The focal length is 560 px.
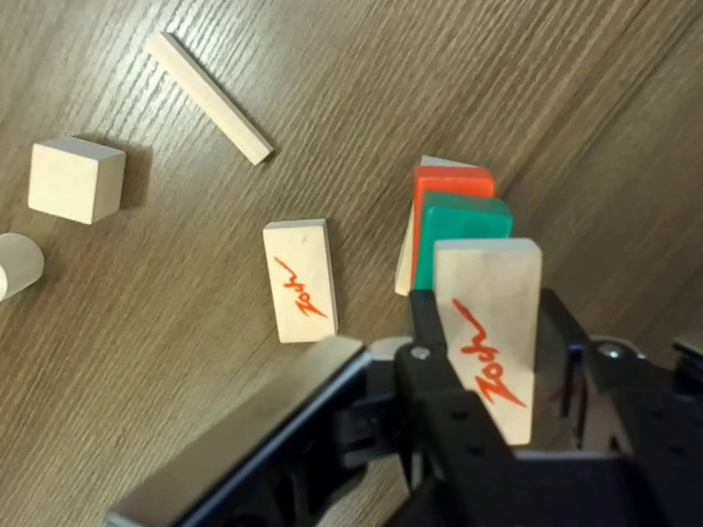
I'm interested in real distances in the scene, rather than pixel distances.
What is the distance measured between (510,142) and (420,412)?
0.613ft

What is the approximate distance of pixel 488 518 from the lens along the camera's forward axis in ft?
0.234

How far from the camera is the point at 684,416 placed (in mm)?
94

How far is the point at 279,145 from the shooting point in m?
0.268

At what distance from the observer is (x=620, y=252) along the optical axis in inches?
10.44

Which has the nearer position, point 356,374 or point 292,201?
point 356,374

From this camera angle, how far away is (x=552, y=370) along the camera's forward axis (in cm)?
14.5

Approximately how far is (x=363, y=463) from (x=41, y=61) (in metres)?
0.246

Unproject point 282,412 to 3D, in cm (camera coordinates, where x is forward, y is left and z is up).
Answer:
(10.5, 1.2, -2.7)

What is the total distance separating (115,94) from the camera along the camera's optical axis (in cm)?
27.0

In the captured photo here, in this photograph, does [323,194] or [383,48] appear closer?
[383,48]

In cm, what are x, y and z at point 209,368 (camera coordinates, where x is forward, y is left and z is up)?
(31.1, 7.6, -5.7)

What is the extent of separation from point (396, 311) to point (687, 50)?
17.7 centimetres

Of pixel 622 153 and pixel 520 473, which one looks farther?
pixel 622 153

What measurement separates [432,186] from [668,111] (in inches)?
4.84

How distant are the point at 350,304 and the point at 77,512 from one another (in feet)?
0.716

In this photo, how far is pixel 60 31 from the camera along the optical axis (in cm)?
26.4

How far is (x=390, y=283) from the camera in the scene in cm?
28.4

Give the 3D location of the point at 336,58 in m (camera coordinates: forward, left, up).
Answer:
(0.253, 0.007, 0.091)

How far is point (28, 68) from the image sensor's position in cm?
27.1

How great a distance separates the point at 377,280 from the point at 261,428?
0.187m

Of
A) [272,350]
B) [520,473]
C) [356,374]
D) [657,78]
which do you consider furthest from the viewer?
[272,350]

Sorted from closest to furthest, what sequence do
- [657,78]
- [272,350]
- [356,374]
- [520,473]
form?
[520,473]
[356,374]
[657,78]
[272,350]
